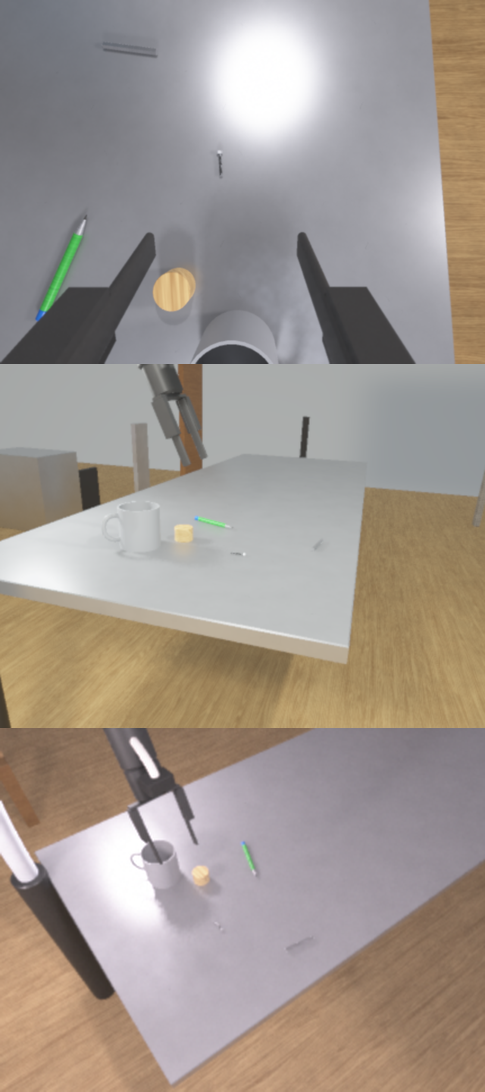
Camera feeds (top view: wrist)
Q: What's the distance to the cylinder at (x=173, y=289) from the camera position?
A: 12.9 inches.
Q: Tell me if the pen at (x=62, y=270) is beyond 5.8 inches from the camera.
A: Yes.
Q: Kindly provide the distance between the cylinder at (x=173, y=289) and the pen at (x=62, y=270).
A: 5.6 inches.
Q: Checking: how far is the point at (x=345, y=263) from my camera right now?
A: 14.0 inches.
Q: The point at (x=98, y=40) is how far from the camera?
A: 15.8 inches.
